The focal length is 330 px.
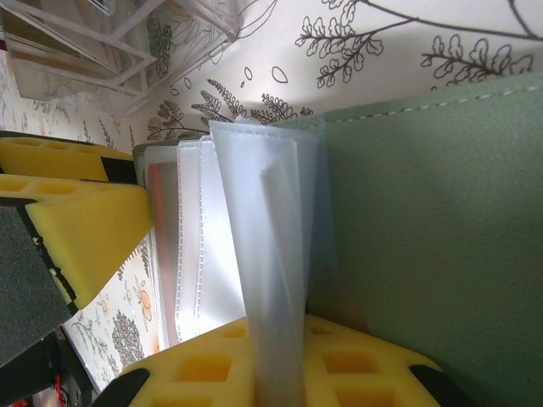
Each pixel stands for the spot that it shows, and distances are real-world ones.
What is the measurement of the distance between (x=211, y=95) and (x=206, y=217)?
4.3cm

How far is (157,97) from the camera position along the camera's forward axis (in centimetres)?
14.3

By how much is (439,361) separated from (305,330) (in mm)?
29

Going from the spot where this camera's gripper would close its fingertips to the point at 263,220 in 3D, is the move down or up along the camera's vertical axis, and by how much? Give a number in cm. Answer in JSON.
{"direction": "up", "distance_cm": 3.2}

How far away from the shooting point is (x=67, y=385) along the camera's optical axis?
0.34 metres

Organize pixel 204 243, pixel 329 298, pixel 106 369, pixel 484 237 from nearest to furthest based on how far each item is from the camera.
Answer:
pixel 484 237 → pixel 329 298 → pixel 204 243 → pixel 106 369

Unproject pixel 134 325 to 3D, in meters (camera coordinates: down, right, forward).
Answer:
(0.076, -0.086, 0.204)

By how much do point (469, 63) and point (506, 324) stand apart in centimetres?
4.8

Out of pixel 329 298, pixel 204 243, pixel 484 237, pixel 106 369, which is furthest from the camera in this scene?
pixel 106 369

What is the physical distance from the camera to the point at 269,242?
0.07 meters

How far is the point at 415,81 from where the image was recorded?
67mm

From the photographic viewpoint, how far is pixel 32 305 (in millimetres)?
92

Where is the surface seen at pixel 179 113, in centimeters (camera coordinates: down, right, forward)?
(-3.6, -3.8, 13.2)

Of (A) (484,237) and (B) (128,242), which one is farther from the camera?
(B) (128,242)

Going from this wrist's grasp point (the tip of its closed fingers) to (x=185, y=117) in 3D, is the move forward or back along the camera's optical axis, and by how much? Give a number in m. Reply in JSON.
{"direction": "forward", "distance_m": 0.036}

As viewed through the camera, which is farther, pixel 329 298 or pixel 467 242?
pixel 329 298

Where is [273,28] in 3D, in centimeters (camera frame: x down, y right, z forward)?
(-4.9, 0.0, 9.2)

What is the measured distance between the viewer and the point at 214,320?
10.9 cm

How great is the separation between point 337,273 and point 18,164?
0.13 metres

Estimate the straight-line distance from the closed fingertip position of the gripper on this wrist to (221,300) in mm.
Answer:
23

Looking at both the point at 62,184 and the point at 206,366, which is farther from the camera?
the point at 62,184

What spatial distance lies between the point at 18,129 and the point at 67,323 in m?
0.23

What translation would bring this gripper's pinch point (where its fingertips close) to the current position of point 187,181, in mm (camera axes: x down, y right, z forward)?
(-43, -30, 15)

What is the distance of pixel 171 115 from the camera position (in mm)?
136

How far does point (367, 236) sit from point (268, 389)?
0.04 meters

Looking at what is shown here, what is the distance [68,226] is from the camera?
9.3cm

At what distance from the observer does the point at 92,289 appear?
101 millimetres
